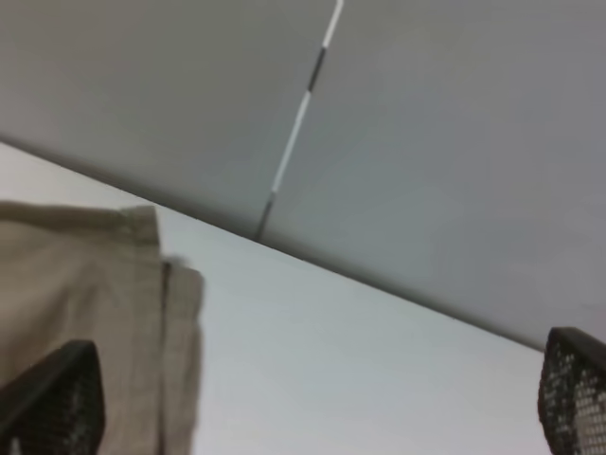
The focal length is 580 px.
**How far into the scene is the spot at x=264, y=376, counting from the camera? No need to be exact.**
495 millimeters

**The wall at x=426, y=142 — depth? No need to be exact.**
441 millimeters

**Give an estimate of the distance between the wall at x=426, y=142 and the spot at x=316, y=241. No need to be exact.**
174 millimeters

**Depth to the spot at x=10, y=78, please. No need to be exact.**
498 millimeters

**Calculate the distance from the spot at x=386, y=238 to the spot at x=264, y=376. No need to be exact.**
169 millimeters

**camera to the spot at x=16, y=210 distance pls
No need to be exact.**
483 millimeters

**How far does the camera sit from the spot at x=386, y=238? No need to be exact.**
543 millimeters

